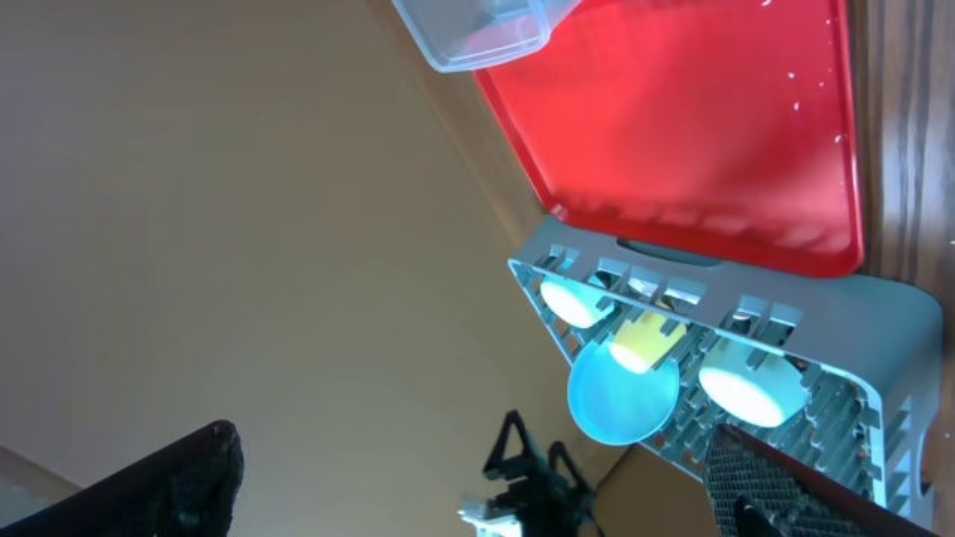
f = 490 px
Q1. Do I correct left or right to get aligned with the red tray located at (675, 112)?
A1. right

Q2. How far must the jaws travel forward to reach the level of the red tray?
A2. 402 millimetres

